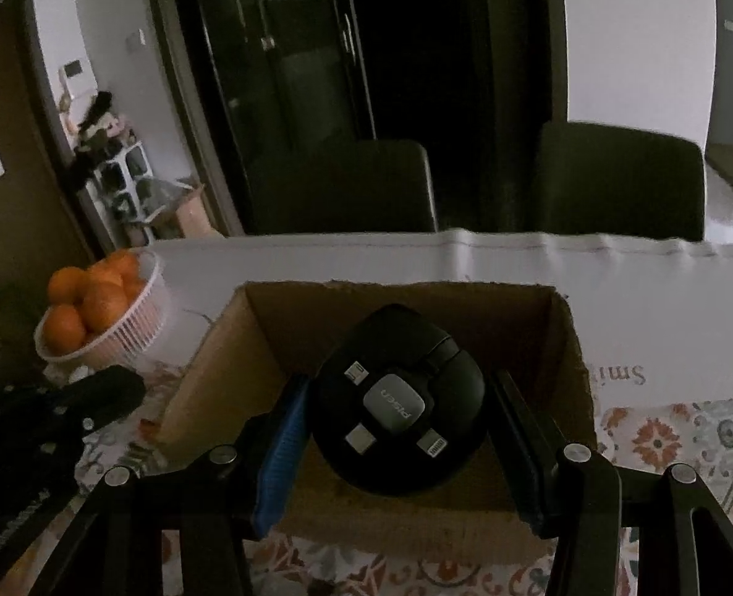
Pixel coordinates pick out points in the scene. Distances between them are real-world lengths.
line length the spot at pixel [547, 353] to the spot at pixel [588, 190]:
20.5 inches
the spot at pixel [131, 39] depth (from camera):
46.7 inches
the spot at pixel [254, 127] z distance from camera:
59.8 inches
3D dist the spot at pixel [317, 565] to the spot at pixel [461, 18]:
59.2 inches
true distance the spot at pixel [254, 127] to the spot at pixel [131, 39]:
31.1 inches
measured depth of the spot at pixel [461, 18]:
41.9 inches
